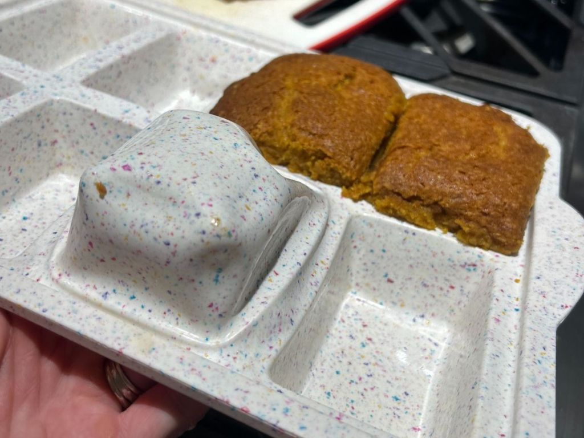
the golden brown baked loaf at (458, 173) - width: 6.5 cm
depth to the golden brown baked loaf at (458, 173): 32.2 cm
